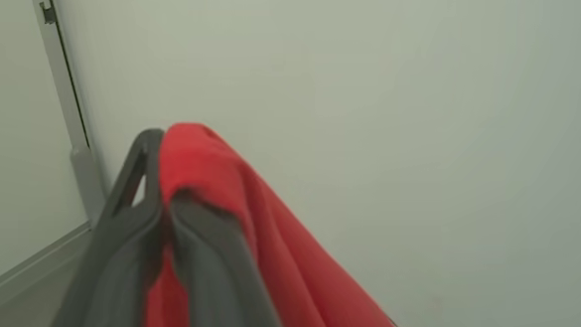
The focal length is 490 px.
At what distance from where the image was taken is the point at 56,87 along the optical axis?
2.443ft

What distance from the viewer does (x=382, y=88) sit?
0.50 m

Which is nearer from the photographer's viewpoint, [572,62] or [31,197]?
[572,62]

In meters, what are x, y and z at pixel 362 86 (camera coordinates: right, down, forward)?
(0.070, -0.078, 0.511)

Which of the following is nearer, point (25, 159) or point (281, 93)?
point (281, 93)

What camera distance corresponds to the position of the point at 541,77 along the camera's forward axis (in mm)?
407

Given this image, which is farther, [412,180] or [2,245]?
[2,245]

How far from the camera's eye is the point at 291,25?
532 millimetres

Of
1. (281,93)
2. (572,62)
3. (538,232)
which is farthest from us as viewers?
(281,93)

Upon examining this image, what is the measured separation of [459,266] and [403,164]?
0.12 m

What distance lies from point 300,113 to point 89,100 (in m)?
0.48

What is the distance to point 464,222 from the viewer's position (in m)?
0.51

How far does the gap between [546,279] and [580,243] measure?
0.05m

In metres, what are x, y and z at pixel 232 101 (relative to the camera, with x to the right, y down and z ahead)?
(-0.076, -0.083, 0.646)

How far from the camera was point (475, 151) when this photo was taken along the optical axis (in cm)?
46.9

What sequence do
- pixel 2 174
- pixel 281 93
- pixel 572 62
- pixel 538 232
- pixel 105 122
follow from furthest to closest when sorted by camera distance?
pixel 105 122, pixel 2 174, pixel 281 93, pixel 538 232, pixel 572 62

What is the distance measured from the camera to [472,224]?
503 mm

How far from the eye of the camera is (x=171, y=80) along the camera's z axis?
699mm

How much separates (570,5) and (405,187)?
22.2 cm

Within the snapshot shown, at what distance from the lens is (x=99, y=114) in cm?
85.5

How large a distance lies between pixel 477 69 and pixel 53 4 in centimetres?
64.6

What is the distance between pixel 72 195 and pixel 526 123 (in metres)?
0.70

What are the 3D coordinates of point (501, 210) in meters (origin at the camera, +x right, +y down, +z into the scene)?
(0.183, 0.040, 0.479)
